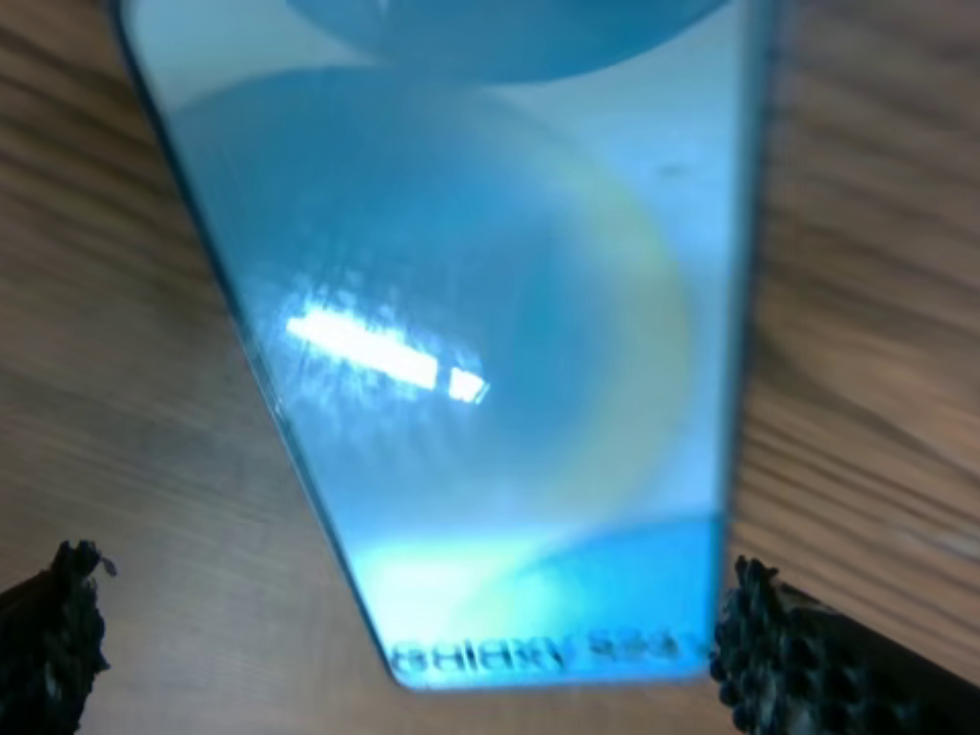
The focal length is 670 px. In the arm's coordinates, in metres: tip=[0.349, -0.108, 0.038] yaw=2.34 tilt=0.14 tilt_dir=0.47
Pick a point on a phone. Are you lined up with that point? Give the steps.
Phone: at (464, 164)
Where the gripper would land: (421, 449)
Offset right in the image ≈ 0.006 m
Offset up in the image ≈ 0.053 m
Image right, in the arm's axes = (cos(yaw), sin(yaw)) = (cos(2.34), sin(2.34)) = (-0.696, 0.718)
Image up, in the arm's axes = (-sin(yaw), cos(yaw)) = (-0.718, -0.696)
Move = offset right × image right + offset up × image up = 0.006 × (-0.696, 0.718) + 0.053 × (-0.718, -0.696) = (-0.042, -0.033) m
Target = tip + move = (0.349, -0.108) + (-0.042, -0.033) = (0.307, -0.141) m
Length of the move = √((-0.042)² + (-0.033)²) = 0.053 m
Lined up (within 0.02 m)? 0.053 ≥ 0.02, so no
